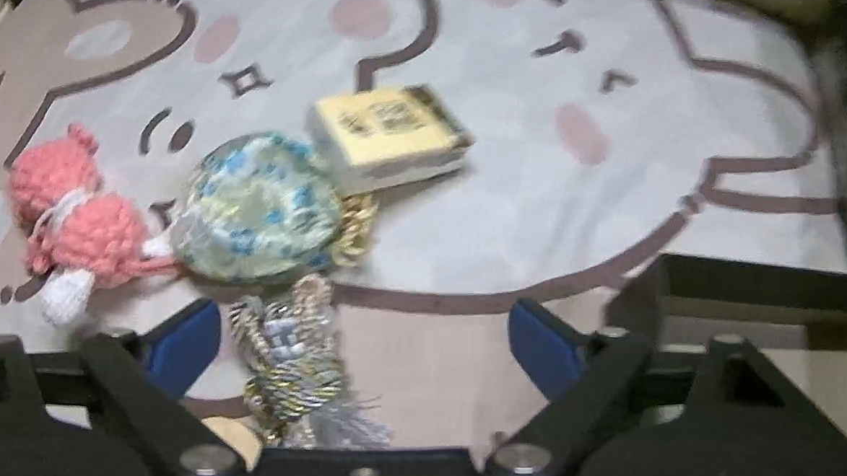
Suppose the blue floral pouch leans over sideways onto the pink crochet doll. Which side of the blue floral pouch should be propped, right or left, camera's view?
A. left
B. right

A

After turning this image 90 degrees to the left, is the pink crochet doll in the top or bottom half?
A. bottom
B. top

A

Should a centred tool travel towards or away from the right side of the frame to grab the blue floral pouch?
A. towards
B. away from

B

